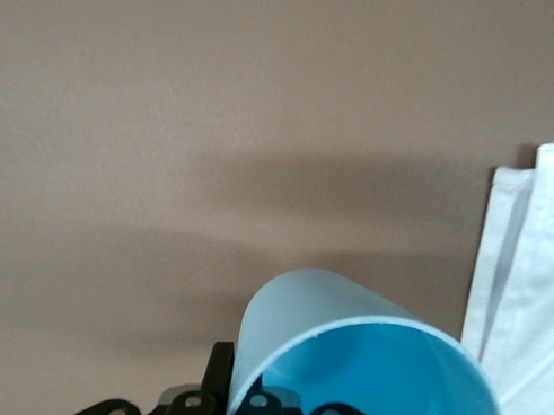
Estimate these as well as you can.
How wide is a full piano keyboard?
A full 88-key piano keyboard is about 1.2 metres wide.
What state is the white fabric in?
Folded
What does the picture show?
A light blue cup by black gripper parts, with a folded white cloth to the right on a plain brownish surface.
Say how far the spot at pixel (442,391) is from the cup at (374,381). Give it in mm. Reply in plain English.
Looks like 38mm.
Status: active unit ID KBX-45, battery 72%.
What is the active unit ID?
The active unit ID is KBX-45.
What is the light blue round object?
A cup
